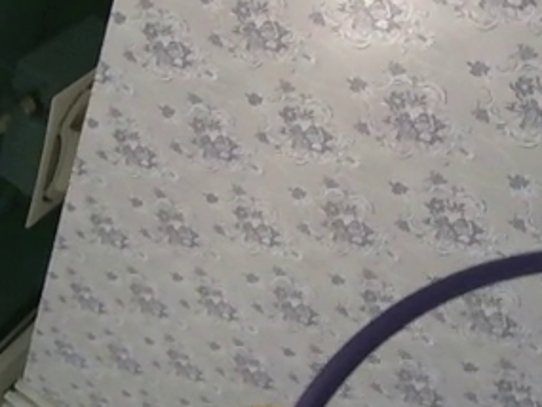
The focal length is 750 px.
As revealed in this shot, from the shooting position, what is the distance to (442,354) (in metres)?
0.63

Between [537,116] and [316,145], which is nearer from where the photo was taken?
[537,116]

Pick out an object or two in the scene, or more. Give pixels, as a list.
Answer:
- thin dark cable (541, 265)

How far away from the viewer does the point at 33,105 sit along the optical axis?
346.7 centimetres

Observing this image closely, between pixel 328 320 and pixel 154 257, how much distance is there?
182 mm

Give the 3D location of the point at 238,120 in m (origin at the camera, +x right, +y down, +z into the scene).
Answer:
(-0.027, -0.067, 0.594)

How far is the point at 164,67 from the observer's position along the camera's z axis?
598 mm

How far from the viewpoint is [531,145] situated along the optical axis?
0.50 m

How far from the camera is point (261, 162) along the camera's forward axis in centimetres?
60.7

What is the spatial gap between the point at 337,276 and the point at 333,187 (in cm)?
9.1

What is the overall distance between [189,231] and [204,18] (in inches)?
8.44

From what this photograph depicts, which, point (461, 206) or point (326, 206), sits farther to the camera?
point (326, 206)

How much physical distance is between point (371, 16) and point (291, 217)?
0.638 feet

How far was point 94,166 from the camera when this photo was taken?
27.52 inches

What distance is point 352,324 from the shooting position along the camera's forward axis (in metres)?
0.66

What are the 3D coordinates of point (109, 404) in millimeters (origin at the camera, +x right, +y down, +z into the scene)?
(-199, 246, 916)

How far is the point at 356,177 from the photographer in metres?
0.57

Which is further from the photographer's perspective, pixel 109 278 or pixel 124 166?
pixel 109 278
